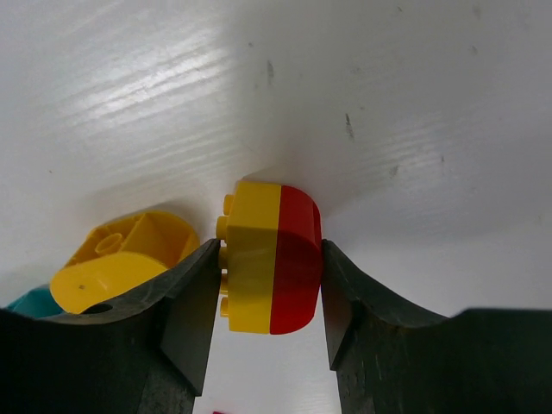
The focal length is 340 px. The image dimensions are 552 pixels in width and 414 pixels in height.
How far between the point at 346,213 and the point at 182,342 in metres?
0.093

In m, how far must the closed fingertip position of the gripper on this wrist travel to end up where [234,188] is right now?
0.031

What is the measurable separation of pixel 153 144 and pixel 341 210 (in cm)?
8.7

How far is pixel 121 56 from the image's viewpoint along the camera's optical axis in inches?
4.83

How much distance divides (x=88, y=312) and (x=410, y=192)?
0.420 ft

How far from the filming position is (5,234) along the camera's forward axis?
0.172 meters

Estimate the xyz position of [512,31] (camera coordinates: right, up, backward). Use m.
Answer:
(0.078, 0.059, -0.113)

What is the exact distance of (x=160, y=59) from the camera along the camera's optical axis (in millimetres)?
123

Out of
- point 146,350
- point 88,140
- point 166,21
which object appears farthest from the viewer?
point 88,140

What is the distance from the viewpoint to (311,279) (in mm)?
133

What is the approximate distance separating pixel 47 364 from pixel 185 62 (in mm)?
108

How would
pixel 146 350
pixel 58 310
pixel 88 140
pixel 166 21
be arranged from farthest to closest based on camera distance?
pixel 58 310, pixel 88 140, pixel 166 21, pixel 146 350

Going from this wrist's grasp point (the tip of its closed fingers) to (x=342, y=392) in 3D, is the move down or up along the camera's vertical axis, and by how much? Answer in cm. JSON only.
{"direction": "down", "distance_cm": 3.0}

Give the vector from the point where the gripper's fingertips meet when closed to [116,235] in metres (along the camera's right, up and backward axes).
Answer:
(-0.072, 0.005, -0.008)

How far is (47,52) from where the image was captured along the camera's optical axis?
0.123 metres

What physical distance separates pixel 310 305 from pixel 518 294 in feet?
0.403

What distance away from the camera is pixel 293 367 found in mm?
226

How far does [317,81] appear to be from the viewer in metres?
0.125

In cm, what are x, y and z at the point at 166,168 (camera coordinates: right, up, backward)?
(-5.1, 1.6, -14.7)

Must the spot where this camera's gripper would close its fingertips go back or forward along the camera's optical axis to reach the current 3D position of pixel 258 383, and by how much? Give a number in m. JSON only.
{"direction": "forward", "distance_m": 0.089}

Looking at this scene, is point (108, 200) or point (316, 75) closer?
point (316, 75)

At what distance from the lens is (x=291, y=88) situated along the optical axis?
4.99 inches

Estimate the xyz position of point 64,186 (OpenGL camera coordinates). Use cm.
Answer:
(-10.1, 0.8, -15.5)

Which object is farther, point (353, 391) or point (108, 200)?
point (108, 200)

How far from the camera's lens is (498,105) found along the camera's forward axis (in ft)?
0.416

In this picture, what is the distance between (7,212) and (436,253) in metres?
0.213

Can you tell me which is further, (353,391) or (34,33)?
(34,33)
